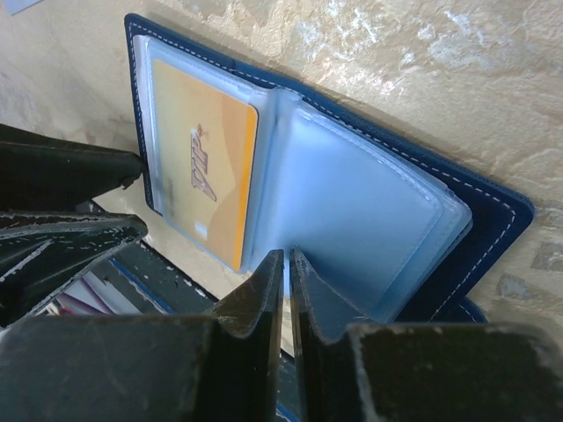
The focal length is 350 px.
Give the 3D distance separating pixel x=478, y=143 and pixel x=119, y=201. In cm, please.
About 25.1 cm
Pixel x=369, y=145 vs pixel x=142, y=271, which is nearer the lens?
Pixel x=369, y=145
What's the depth of pixel x=119, y=201 in this frame in cm?
About 26.5 cm
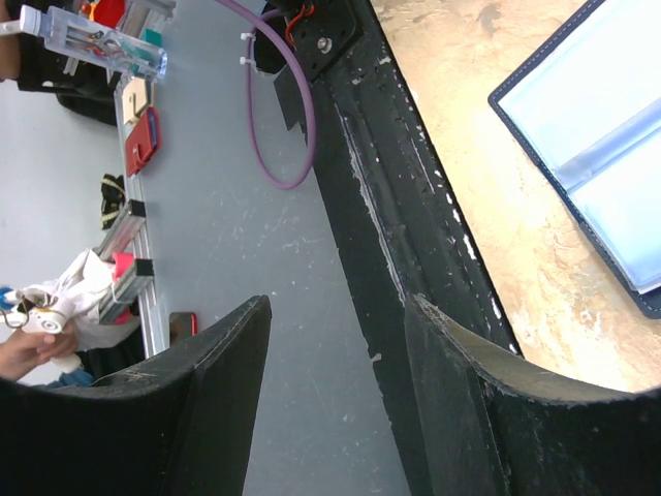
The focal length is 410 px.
Give the 3D distance separating pixel x=8, y=280 and pixel x=539, y=388. In cm, please.
About 262.0 cm
Pixel x=539, y=388 vs pixel x=86, y=47, which is nearer the lens?
Pixel x=539, y=388
What's the depth of pixel x=442, y=213 in this frame in cm?
About 28.2 cm
